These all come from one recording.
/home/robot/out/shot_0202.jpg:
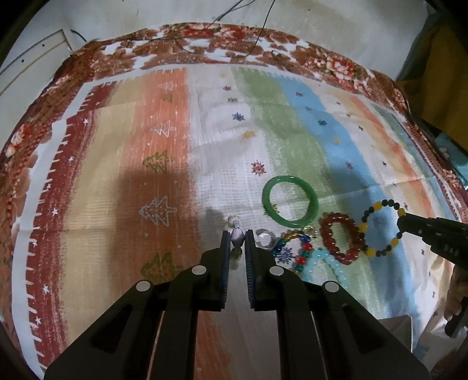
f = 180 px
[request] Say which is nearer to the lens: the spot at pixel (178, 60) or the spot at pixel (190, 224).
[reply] the spot at pixel (190, 224)
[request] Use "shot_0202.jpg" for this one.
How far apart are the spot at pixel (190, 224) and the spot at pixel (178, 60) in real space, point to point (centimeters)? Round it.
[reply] 49 cm
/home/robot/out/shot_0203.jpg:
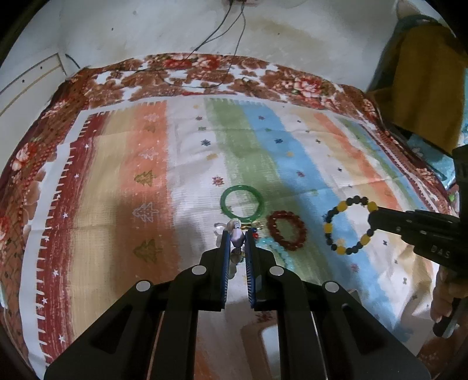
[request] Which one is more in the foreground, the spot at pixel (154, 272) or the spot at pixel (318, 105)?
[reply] the spot at pixel (154, 272)
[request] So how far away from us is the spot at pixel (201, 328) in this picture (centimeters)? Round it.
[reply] 17 cm
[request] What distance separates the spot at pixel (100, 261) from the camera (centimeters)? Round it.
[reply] 19 cm
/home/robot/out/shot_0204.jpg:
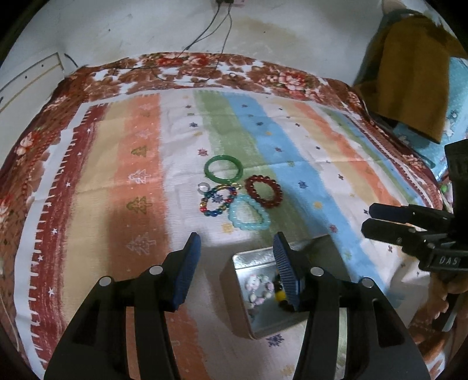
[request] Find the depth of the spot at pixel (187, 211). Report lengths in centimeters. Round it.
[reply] 27 cm
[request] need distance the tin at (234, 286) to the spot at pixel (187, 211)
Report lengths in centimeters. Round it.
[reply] 14 cm
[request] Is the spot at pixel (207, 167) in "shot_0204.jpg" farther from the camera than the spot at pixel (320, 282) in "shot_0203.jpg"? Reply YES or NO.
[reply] YES
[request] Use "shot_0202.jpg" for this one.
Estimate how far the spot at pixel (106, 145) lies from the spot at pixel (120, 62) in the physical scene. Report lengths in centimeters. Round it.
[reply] 42 cm
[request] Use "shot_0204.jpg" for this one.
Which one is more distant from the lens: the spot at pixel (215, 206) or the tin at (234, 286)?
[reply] the spot at pixel (215, 206)
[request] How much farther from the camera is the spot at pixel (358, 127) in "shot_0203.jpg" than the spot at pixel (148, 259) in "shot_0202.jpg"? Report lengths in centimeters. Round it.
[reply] 59 cm
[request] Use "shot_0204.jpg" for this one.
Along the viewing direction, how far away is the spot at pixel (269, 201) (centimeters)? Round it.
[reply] 32 cm
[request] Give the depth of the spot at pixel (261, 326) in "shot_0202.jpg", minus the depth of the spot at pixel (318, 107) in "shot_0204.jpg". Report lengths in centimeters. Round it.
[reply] -63 cm
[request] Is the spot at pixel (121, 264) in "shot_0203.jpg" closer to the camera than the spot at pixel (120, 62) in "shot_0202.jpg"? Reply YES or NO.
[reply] YES
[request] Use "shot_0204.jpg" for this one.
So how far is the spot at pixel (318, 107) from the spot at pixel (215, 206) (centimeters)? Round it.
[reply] 80 cm
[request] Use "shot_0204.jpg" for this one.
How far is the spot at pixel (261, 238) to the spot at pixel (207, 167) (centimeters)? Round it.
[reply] 17 cm
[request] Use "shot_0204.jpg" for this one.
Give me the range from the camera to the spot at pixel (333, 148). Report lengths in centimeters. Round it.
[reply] 52 cm
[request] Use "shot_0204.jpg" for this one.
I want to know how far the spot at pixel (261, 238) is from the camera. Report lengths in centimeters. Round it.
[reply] 27 cm
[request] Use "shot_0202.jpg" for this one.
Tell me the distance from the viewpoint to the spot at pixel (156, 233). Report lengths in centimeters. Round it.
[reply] 17 cm
